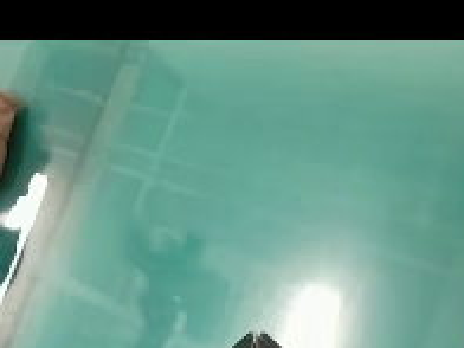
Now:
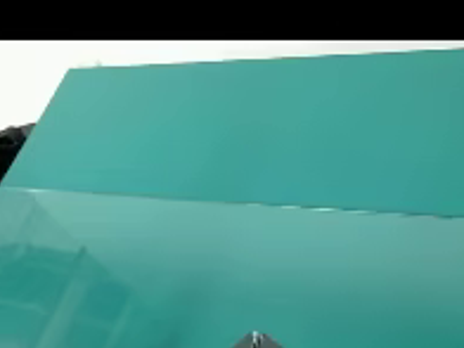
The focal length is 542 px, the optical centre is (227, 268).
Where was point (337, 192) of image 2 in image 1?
out of view
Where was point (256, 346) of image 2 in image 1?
on the gripper
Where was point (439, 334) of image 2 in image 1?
out of view
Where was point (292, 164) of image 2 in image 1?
out of view
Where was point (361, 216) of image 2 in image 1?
out of view
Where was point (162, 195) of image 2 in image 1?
out of view
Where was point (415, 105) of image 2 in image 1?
out of view
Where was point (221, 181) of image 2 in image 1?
out of view
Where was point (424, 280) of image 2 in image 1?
out of view
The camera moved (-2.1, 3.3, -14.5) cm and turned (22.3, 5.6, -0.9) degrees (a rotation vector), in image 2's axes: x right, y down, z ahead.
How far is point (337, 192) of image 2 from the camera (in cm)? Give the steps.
In image 1: out of view, so can't triangulate
Estimated depth ≈ 77.2 cm
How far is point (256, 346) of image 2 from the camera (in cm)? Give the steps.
In image 1: it moves with the camera, so can't triangulate
Estimated depth ≈ 15.6 cm
